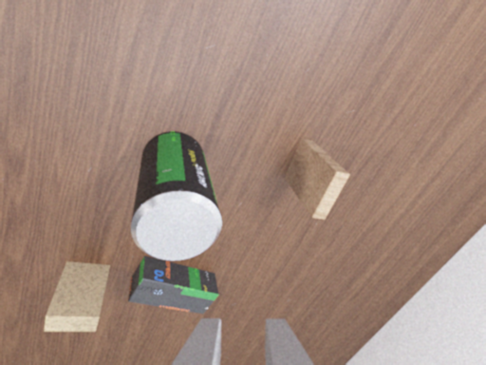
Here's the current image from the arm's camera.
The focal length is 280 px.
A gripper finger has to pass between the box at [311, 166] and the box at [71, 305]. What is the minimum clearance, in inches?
10.0 in
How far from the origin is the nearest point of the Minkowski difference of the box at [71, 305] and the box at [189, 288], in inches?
1.2 in
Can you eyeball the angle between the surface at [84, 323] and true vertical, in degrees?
90°
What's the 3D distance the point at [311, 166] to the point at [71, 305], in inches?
11.9 in
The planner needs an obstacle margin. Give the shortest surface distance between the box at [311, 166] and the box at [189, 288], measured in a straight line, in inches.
7.2 in
